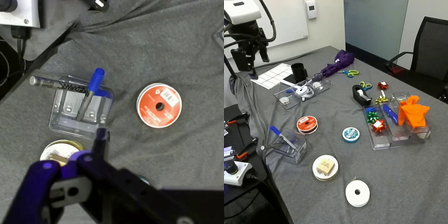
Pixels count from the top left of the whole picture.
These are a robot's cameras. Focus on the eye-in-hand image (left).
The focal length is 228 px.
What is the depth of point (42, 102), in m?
0.50
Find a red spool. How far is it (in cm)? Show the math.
Position in the image: (159, 116)
Edges: (136, 105), (181, 105)
Span in the image = 181 - 136 = 45 px
Actual span: about 10.6 cm
Distance from the camera = focal length * actual span / span in the image = 228 * 10.6 / 45 = 53.7 cm
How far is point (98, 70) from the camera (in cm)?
37.4
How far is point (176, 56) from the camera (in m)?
0.52
